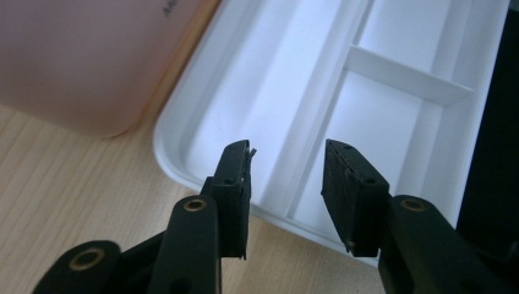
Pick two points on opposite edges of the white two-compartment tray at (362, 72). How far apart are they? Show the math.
Physical size ≈ 18.2 cm
Opposite edges: (157, 126), (479, 126)
Size in pixels = 479 − 157 = 322 px
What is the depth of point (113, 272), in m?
0.052
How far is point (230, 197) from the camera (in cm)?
7.4
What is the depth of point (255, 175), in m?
0.161
